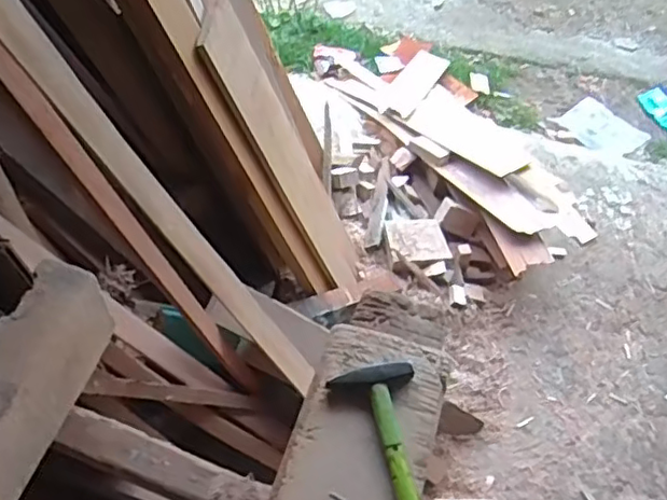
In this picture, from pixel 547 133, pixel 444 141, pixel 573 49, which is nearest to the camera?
pixel 444 141

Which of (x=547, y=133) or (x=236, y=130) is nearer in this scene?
(x=236, y=130)

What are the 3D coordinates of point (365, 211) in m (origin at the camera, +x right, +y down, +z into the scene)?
(0.080, -0.094, 1.640)

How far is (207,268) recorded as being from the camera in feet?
2.876

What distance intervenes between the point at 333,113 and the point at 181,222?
1146 millimetres

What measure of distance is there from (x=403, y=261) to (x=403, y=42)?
970 mm

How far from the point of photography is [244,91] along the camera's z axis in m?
1.105

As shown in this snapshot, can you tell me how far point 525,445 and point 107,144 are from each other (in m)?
1.043

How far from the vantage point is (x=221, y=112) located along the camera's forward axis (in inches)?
41.89

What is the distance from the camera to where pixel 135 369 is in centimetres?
101.3

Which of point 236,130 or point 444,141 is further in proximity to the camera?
point 444,141

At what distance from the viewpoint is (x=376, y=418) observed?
66.5 centimetres

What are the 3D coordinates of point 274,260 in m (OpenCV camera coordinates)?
(-0.124, 0.022, 1.408)

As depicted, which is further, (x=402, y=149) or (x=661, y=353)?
(x=402, y=149)

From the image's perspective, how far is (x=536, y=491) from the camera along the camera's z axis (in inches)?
51.79

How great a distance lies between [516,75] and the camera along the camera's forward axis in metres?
2.159

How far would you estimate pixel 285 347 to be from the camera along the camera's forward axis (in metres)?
1.000

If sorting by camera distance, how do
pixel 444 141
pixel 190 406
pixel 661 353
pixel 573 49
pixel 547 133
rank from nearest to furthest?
pixel 190 406 < pixel 661 353 < pixel 444 141 < pixel 547 133 < pixel 573 49

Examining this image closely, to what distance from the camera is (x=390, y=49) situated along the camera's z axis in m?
2.173

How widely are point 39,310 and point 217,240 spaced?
2.360ft

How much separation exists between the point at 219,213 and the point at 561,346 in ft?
2.686

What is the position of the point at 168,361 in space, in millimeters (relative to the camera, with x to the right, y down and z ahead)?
(-261, 177, 1070)

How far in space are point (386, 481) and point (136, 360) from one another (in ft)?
1.778
